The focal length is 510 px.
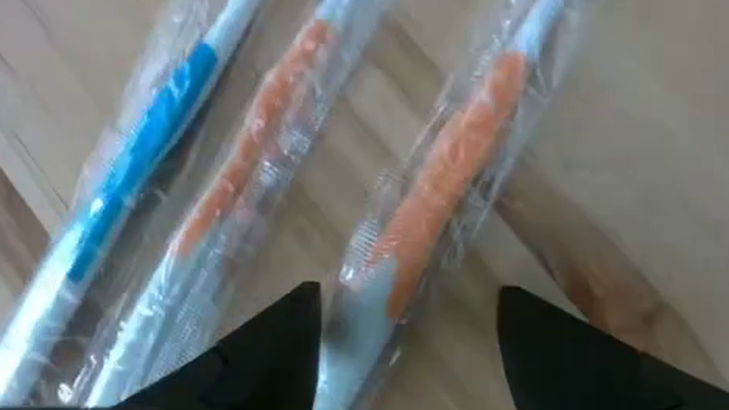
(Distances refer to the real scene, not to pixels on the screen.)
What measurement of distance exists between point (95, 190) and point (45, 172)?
1.6 cm

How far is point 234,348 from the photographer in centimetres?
7.5

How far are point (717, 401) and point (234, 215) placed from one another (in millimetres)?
96

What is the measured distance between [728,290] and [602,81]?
0.05 meters

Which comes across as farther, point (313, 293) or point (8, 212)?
point (8, 212)

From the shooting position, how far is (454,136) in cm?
11.3

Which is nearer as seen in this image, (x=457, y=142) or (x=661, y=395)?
(x=661, y=395)

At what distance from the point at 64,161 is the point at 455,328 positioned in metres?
0.10

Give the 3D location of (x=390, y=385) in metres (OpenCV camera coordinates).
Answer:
(0.006, 0.040, 0.111)

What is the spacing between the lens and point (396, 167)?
0.376 feet

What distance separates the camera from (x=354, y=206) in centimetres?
11.5

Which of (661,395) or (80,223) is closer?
(661,395)

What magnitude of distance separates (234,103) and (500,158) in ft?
0.21

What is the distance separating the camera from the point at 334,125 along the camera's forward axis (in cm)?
11.7

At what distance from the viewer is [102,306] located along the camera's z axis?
0.12 m

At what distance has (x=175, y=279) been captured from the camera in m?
0.12

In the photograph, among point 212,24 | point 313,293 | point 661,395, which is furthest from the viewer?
point 212,24

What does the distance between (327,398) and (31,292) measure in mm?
77

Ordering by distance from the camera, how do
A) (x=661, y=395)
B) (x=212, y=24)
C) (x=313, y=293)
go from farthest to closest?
1. (x=212, y=24)
2. (x=313, y=293)
3. (x=661, y=395)

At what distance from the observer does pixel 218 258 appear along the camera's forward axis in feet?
0.38

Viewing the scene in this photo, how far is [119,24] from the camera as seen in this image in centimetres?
12.6

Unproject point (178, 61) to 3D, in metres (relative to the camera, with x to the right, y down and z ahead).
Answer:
(-0.045, -0.034, 0.122)

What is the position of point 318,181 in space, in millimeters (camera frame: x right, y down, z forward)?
(-11, -5, 117)
